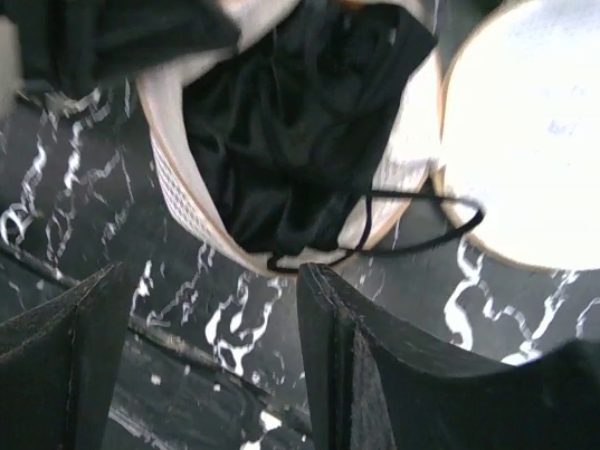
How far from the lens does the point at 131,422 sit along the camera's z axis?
369 mm

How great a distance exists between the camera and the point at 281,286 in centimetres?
34.4

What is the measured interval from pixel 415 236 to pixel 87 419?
0.855 feet

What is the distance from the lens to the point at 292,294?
343 mm

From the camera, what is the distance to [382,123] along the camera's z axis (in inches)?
8.70

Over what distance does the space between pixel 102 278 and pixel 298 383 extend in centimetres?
25.1

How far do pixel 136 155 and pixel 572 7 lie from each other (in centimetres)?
29.3

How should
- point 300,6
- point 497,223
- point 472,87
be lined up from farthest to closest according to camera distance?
point 497,223
point 472,87
point 300,6

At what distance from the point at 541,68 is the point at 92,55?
241 millimetres

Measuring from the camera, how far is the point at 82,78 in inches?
6.99

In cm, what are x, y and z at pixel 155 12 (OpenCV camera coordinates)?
(-5.8, -8.5, 18.6)

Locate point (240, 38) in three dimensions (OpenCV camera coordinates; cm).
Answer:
(-2.8, -8.8, 22.6)

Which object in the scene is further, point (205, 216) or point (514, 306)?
point (514, 306)

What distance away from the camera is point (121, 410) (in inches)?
14.66

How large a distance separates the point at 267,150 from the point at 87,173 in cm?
17.7

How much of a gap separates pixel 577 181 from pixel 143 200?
0.287 m

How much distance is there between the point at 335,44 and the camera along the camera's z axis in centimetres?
23.0

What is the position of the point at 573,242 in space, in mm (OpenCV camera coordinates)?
(159, 10, 306)

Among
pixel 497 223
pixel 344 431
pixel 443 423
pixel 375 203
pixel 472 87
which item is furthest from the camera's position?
pixel 497 223

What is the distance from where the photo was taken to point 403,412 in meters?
0.064

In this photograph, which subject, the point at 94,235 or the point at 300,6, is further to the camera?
the point at 94,235

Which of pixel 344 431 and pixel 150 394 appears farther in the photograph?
pixel 150 394

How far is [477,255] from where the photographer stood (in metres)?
0.321
